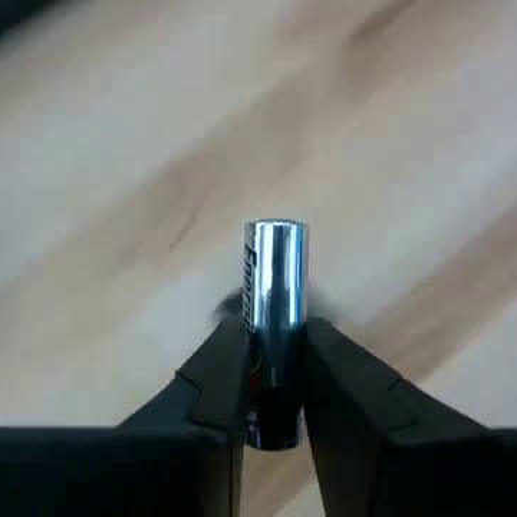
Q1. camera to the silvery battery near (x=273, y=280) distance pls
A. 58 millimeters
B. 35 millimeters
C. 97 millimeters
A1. C.

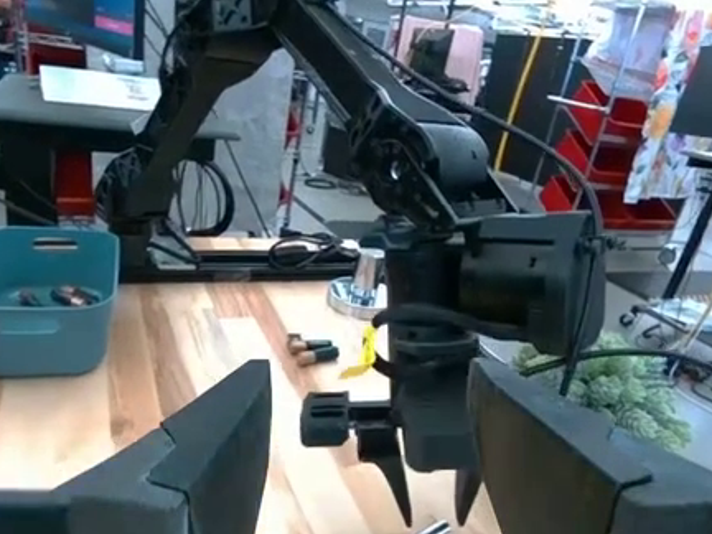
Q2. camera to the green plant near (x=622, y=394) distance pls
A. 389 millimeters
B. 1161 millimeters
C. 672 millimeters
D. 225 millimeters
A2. A.

